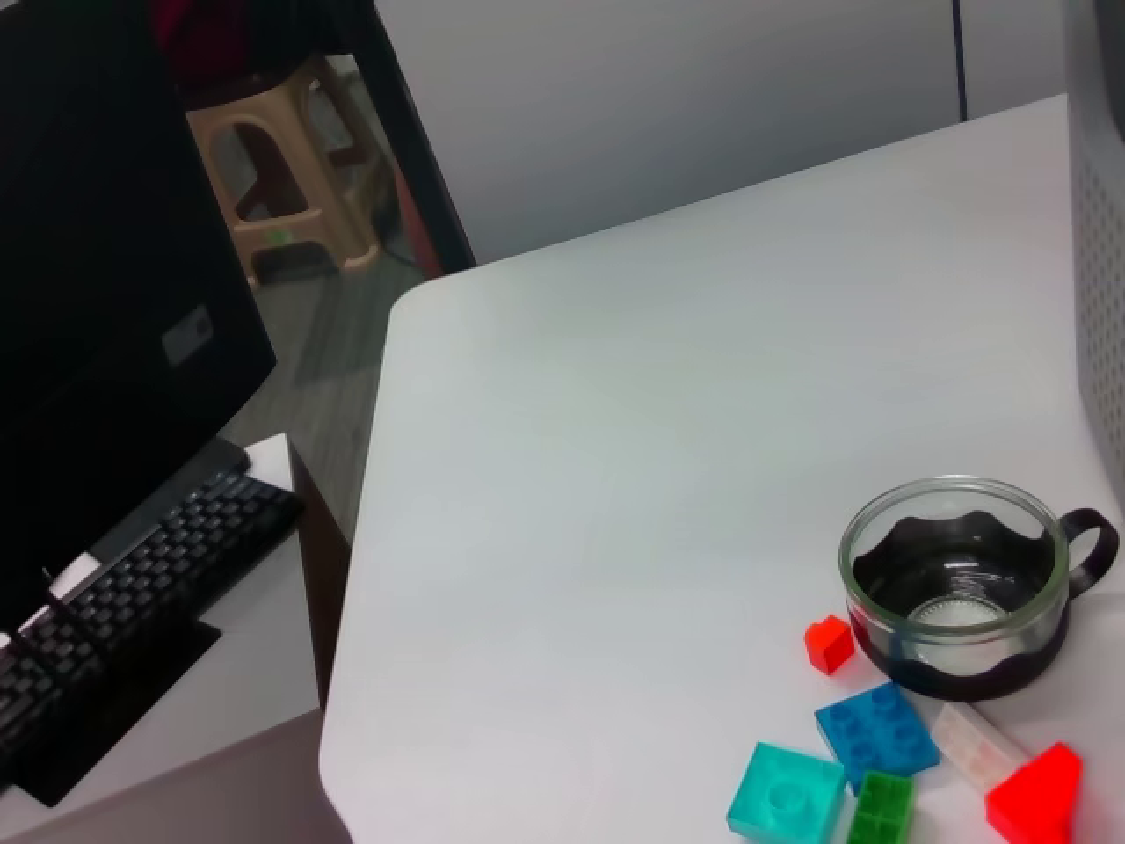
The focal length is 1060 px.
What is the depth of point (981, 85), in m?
0.779
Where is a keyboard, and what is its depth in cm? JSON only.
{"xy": [208, 540], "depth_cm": 87.7}
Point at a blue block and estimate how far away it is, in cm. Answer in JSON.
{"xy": [791, 792], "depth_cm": 35.9}
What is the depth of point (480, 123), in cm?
82.3
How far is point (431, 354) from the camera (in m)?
0.669
